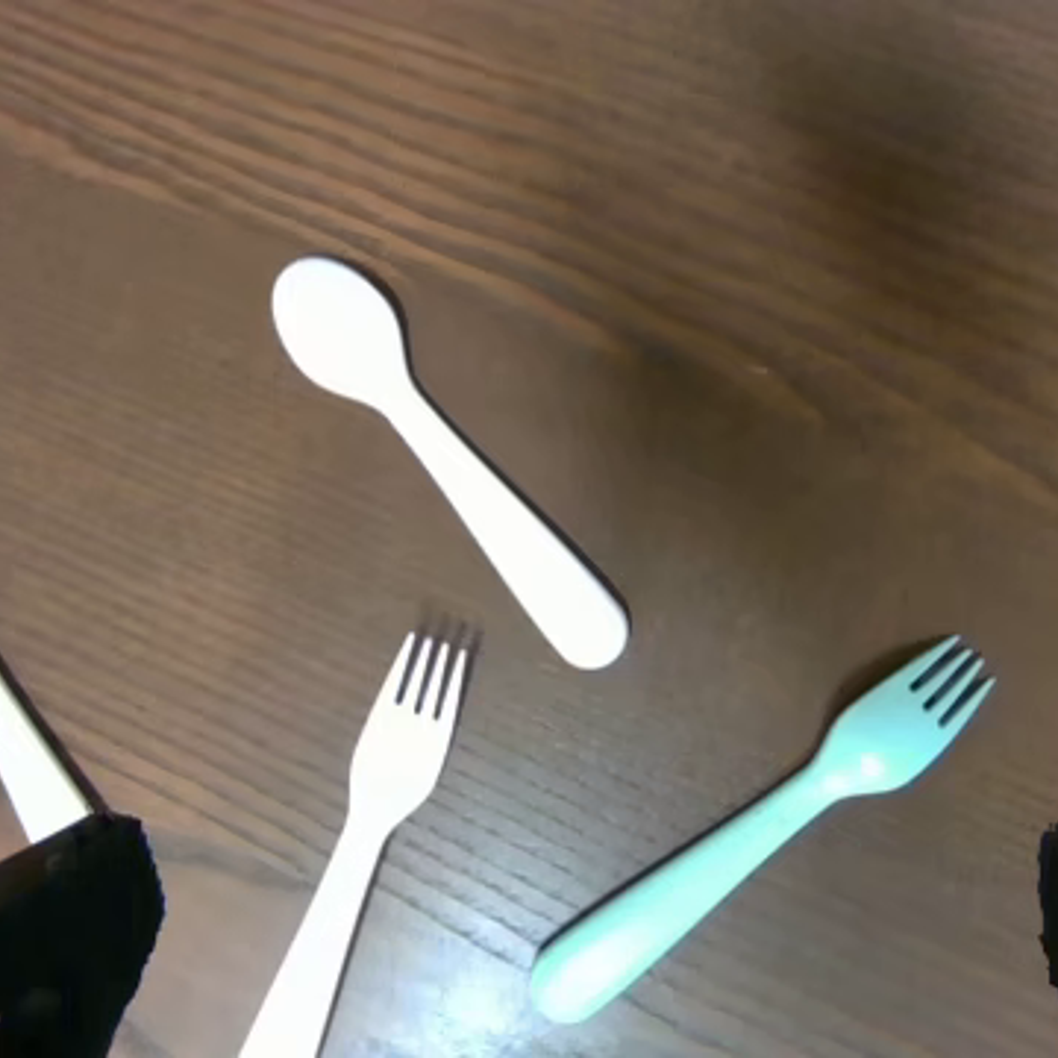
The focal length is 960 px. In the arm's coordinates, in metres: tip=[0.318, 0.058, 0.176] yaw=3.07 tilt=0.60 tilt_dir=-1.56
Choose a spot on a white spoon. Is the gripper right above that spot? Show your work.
White spoon: at (333, 312)
Where the gripper would land: (614, 737)
Offset right in the picture ≈ -0.088 m
Offset up in the picture ≈ 0.129 m
Picture right, in the arm's axes = (cos(yaw), sin(yaw)) = (cos(3.07), sin(3.07)) = (-0.997, 0.072)
Picture up, in the arm's axes = (-sin(yaw), cos(yaw)) = (-0.072, -0.997)
Move = offset right × picture right + offset up × picture up = -0.088 × (-0.997, 0.072) + 0.129 × (-0.072, -0.997) = (0.078, -0.135) m
Goal = tip + move = (0.318, 0.058) + (0.078, -0.135) = (0.396, -0.077) m
Length of the move = √(0.078² + (-0.135)²) = 0.156 m
Lined up (within 0.02 m)? 0.156 ≥ 0.02, so no
